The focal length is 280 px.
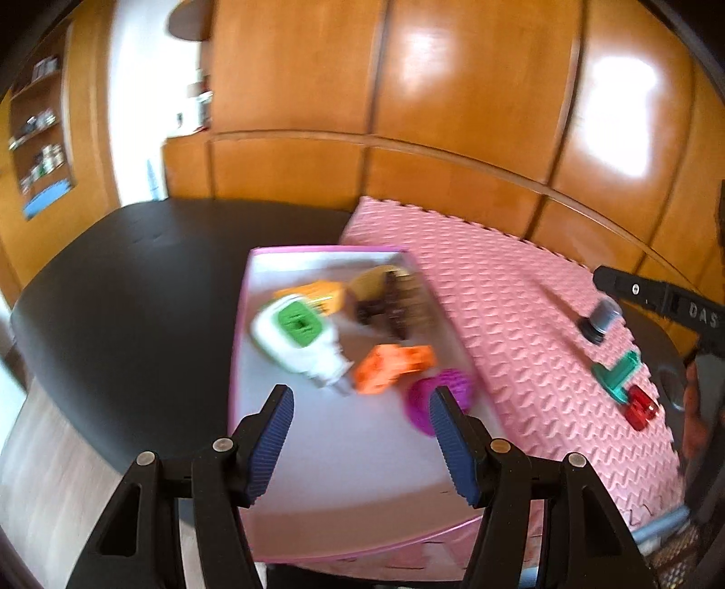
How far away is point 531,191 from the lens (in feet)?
1.500

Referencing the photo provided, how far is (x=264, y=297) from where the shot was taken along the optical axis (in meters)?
0.280

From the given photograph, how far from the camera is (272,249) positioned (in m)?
0.299

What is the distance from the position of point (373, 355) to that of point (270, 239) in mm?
320

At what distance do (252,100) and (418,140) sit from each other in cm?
36.4

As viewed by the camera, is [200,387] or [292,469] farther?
[200,387]

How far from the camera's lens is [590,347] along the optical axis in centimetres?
30.8

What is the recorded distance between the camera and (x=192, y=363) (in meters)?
0.249

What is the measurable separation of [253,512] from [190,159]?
765mm

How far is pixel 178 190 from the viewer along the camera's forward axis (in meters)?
0.605

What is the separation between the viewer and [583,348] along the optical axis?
0.304 metres

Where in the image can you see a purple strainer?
(451, 383)

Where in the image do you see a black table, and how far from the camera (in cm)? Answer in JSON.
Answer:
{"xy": [127, 295], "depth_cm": 31.4}

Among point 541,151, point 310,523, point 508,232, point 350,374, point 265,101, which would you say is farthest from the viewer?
point 508,232

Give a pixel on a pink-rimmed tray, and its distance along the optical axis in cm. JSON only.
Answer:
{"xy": [240, 340], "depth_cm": 20.8}

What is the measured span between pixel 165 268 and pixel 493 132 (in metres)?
0.631

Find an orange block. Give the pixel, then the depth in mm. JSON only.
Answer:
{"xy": [390, 363], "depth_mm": 202}

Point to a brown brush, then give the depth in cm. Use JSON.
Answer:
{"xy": [390, 304], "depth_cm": 23.1}

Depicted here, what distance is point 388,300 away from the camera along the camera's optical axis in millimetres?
233

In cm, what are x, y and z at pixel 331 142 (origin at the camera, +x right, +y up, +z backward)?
(-5.7, 35.0, -48.2)

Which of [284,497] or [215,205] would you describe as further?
[215,205]

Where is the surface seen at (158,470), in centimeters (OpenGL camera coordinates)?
(-6.1, -4.7, -5.8)
